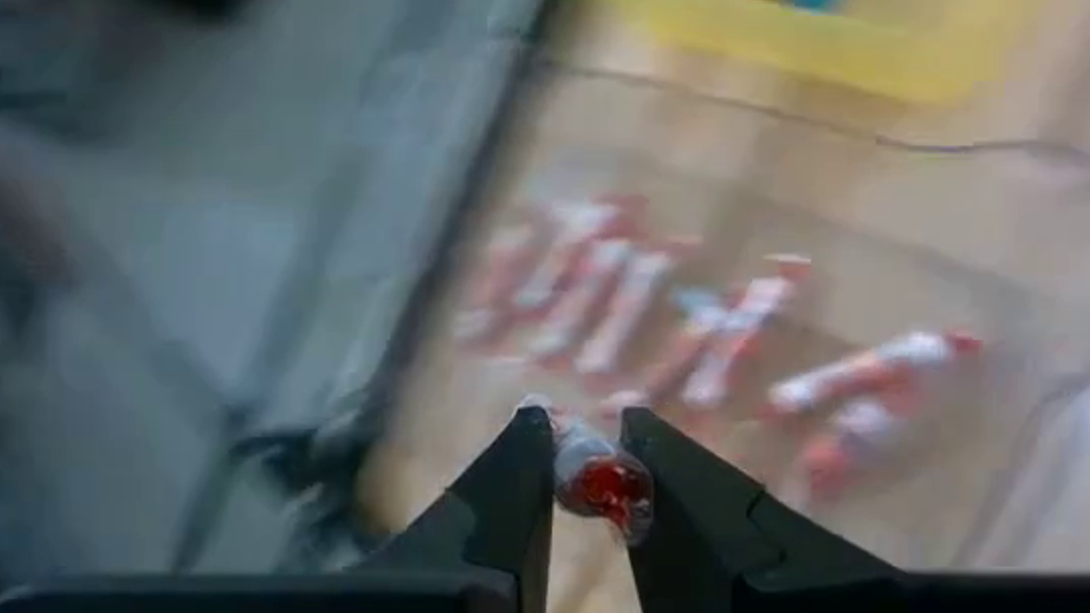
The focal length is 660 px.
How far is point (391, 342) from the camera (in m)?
0.389
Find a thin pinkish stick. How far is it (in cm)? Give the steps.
Pixel: (603, 482)
Edges: (576, 515), (615, 442)
Apparent span = √((615 - 576)² + (515 - 442)²) = 83 px
Real span ≈ 1.2 cm
Distance from the camera = focal length × real span / apparent span = 660 × 1.2 / 83 = 9.5 cm
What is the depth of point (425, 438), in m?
0.388
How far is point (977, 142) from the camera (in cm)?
25.7
